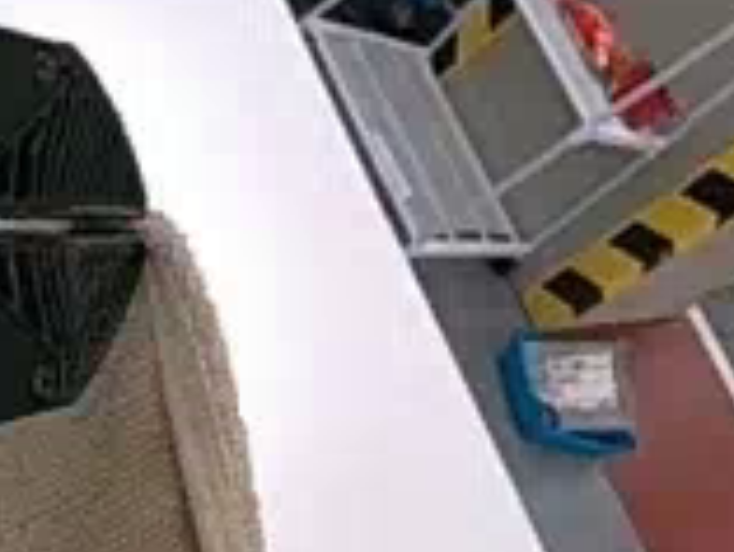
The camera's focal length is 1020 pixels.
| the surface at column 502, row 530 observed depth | 1.3 ft. |
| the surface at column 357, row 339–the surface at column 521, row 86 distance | 6.1 ft. |
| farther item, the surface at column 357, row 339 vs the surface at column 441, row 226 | The surface at column 441, row 226. |
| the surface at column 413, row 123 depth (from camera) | 7.0 ft. |
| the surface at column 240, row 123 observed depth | 1.4 ft. |
